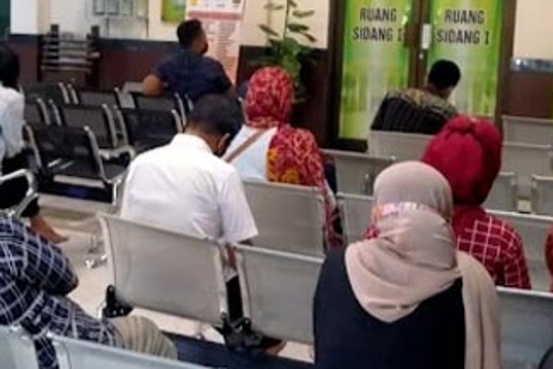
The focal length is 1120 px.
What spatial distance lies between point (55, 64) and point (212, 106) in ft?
24.1

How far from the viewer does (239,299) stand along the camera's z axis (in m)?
3.70

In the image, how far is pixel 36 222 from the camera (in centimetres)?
612

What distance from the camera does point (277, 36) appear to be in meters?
9.92

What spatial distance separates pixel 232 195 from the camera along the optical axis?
12.2 ft

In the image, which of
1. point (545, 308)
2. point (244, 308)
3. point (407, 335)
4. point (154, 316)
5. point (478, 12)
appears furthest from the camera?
point (478, 12)

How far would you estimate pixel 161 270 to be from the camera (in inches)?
141

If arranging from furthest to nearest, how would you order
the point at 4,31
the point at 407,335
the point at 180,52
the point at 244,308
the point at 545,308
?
1. the point at 4,31
2. the point at 180,52
3. the point at 244,308
4. the point at 545,308
5. the point at 407,335

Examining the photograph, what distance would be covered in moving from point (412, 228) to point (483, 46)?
7.46 m

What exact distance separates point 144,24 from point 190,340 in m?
7.49

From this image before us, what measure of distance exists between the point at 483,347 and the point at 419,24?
753cm

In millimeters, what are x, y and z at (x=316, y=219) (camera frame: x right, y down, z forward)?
(149, 132, 4284)

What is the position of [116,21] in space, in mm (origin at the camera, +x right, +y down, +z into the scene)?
(-1541, -1580, 10744)

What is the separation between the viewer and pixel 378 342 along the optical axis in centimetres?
235

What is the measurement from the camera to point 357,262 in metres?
2.37

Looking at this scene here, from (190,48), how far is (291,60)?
2.40 meters

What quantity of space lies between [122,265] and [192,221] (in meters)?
0.28

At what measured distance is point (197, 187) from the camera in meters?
3.68

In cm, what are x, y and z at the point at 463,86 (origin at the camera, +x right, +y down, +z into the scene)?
(156, -83, 966)

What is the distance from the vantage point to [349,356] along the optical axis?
7.86 feet

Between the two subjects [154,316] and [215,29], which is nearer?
[154,316]

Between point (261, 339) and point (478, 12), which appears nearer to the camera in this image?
point (261, 339)

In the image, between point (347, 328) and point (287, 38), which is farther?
point (287, 38)
